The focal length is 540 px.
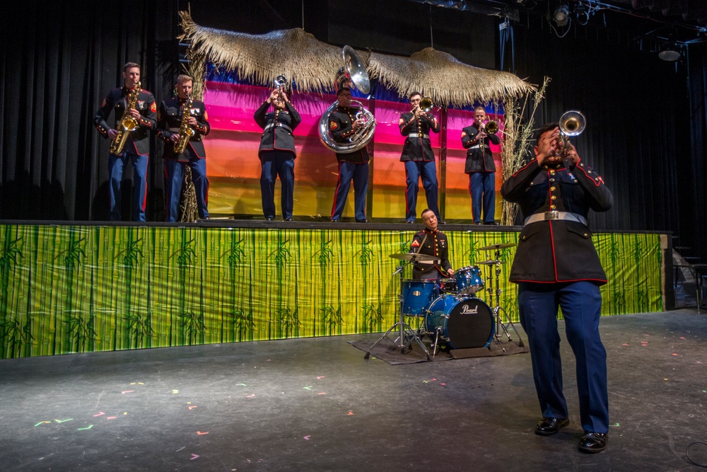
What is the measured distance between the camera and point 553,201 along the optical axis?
2918mm

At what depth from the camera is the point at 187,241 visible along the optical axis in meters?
5.63

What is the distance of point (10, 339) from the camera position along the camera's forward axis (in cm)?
495

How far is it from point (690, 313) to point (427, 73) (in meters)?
5.42

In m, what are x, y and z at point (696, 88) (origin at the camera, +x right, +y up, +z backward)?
(7.14, 3.06, -11.26)

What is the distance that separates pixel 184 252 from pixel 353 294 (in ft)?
6.46

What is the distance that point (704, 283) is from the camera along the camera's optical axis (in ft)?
32.1

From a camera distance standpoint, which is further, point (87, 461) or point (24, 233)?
point (24, 233)

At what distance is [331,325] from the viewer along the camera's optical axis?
20.5 ft

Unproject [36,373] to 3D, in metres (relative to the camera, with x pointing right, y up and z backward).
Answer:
(-2.58, -1.12, -4.40)

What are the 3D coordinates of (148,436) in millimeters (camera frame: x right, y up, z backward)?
(-1103, -1074, -2904)

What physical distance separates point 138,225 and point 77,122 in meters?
2.37

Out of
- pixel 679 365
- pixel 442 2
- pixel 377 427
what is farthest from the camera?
pixel 442 2

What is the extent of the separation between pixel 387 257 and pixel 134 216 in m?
2.96

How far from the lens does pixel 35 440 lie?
284cm

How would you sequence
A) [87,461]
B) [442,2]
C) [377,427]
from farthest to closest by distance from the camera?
[442,2] > [377,427] > [87,461]

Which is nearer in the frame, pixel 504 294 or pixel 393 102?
pixel 504 294

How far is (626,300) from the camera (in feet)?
26.5

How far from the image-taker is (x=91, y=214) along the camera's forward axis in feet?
22.6

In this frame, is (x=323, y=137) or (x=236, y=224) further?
(x=323, y=137)

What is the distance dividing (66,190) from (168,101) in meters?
1.74

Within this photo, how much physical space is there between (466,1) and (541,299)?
733 centimetres

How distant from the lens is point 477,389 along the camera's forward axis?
3.90 m
